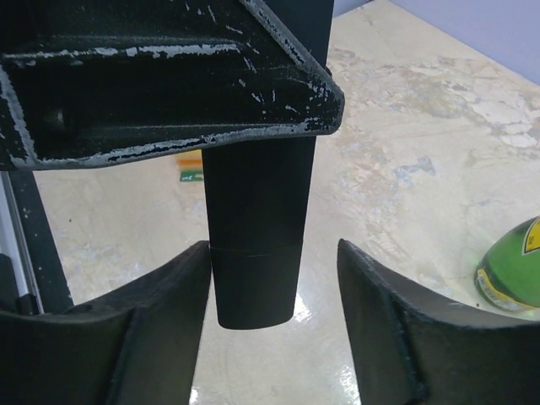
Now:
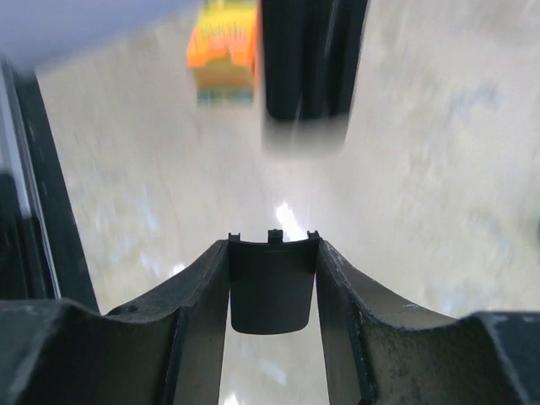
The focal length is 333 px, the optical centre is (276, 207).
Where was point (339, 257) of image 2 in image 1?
on the gripper
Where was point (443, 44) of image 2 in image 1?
[386, 120]
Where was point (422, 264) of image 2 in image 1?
hidden
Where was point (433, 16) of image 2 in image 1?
[376, 96]
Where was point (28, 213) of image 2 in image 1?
[26, 294]
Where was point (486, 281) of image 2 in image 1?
hidden
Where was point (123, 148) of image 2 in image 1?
[114, 227]
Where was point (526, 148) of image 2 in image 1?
[459, 208]
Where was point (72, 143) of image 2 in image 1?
[65, 225]
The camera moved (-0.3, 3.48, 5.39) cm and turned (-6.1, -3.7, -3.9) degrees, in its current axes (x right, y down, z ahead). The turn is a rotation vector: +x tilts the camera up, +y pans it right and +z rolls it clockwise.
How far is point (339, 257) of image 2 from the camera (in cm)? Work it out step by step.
Same point in image 1: it moves with the camera, so can't triangulate
Estimated depth ≈ 11.9 cm
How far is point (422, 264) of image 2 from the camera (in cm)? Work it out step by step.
Same point in image 1: hidden, so can't triangulate
Estimated depth ≈ 28.9 cm
